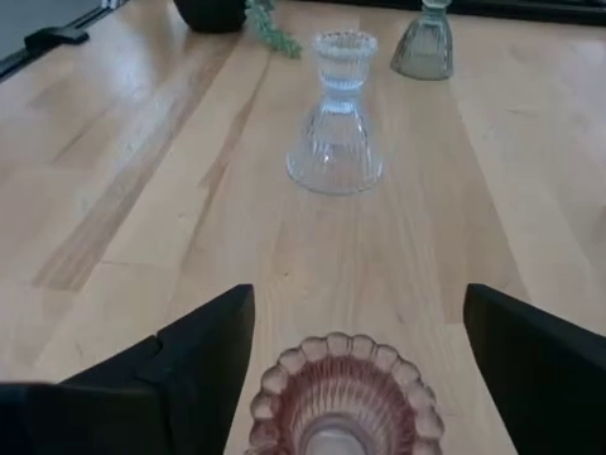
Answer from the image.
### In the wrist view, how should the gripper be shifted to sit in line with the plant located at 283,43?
left 1.9 inches; up 3.6 inches

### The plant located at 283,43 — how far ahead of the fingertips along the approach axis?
16.0 inches

